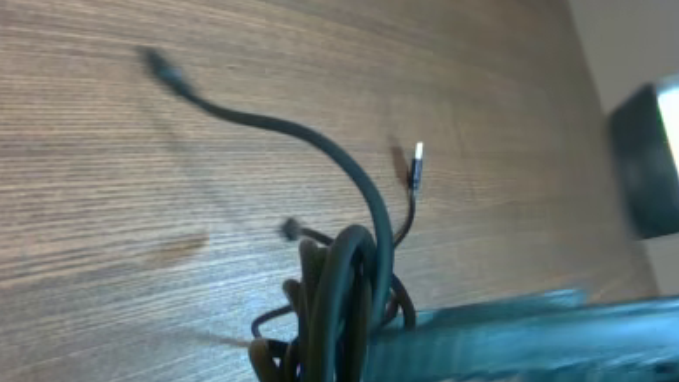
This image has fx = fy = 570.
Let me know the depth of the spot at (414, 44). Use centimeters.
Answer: Approx. 49.5 cm
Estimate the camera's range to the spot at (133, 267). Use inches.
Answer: Approx. 9.8 in
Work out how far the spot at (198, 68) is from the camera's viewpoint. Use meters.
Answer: Approx. 0.309 m
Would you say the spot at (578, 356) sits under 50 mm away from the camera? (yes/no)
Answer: No
